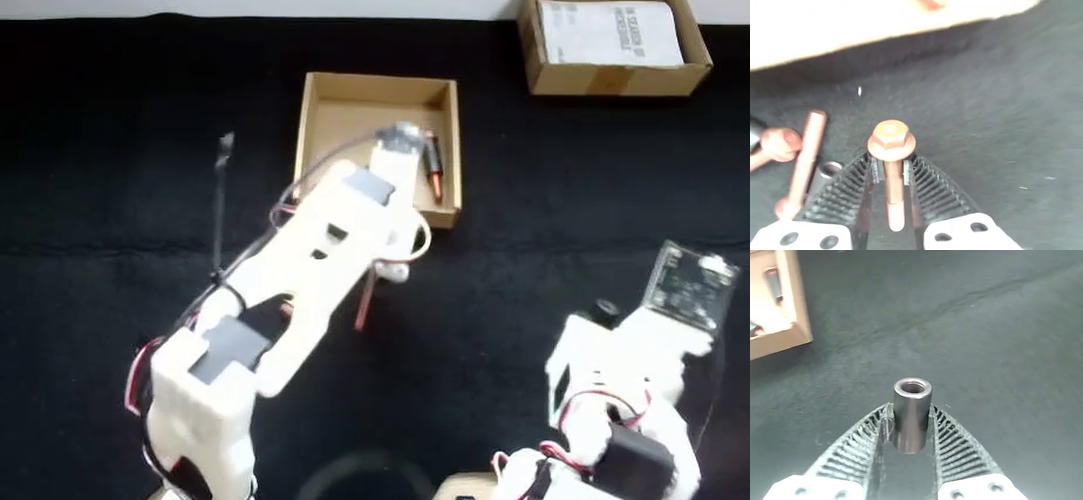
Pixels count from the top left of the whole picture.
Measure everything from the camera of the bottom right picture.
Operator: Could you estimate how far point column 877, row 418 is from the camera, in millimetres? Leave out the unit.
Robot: 117
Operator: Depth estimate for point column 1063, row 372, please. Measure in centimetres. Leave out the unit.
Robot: 25.8
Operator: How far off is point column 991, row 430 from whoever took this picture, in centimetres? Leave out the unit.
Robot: 24.3
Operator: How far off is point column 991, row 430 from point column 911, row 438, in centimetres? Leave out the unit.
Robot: 14.4
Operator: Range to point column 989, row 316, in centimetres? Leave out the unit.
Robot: 28.4
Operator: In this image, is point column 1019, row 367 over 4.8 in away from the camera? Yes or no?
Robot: Yes.
